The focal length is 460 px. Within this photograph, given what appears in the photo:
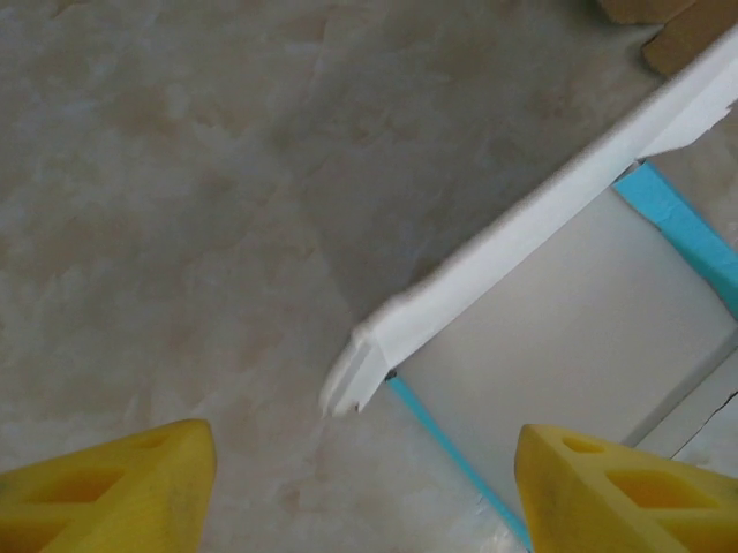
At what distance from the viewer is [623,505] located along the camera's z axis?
6.1 cm

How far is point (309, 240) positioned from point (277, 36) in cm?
14.7

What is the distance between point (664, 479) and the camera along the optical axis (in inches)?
2.76

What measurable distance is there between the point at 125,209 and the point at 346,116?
0.505 ft

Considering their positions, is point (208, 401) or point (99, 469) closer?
point (99, 469)

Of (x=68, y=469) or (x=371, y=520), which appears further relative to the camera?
(x=371, y=520)

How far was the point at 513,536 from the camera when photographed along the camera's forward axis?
0.260m

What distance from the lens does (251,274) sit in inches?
11.06

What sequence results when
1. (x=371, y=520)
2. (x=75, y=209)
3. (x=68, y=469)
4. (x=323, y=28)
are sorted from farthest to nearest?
(x=323, y=28) → (x=75, y=209) → (x=371, y=520) → (x=68, y=469)

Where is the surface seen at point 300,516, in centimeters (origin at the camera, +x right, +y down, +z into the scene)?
(-3.5, 13.5, 25.8)

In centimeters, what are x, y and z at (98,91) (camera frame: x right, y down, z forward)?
(-17.4, -12.5, 29.7)

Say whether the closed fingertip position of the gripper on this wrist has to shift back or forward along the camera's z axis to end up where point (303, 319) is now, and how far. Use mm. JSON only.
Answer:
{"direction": "forward", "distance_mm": 184}

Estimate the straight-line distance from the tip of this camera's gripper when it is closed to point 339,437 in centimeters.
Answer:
18.3

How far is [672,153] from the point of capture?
0.306 meters

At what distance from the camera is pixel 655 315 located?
0.286 metres

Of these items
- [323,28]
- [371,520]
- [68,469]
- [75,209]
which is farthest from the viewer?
[323,28]

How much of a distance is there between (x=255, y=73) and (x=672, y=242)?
296 millimetres

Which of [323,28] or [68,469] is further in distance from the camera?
[323,28]

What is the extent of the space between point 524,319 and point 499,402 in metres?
0.053

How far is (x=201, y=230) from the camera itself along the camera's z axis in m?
0.284

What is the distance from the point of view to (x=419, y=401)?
27.1 centimetres

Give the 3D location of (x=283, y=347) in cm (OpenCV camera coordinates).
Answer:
(-4.7, 4.0, 27.4)

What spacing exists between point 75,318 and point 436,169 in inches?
9.57

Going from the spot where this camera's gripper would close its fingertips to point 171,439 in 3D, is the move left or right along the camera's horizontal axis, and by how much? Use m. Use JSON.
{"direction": "left", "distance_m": 0.035}

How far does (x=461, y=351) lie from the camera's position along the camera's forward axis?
0.910 feet

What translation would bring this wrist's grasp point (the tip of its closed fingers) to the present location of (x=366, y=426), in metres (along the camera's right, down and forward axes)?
(0.002, 0.052, 0.174)

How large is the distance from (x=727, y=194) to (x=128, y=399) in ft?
1.334
